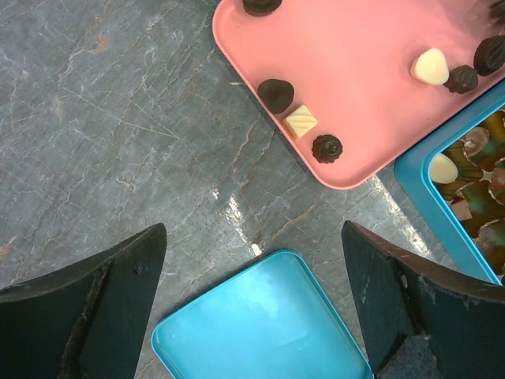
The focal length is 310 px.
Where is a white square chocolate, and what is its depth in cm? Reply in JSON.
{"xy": [301, 121], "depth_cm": 29.4}
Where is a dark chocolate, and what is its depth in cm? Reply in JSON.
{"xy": [327, 148], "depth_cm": 29.6}
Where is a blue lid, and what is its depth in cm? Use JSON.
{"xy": [269, 324], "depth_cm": 33.1}
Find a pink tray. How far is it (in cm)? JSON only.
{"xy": [346, 53], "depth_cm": 30.3}
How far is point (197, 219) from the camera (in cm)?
32.2
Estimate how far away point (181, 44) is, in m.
0.304
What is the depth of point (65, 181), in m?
0.318
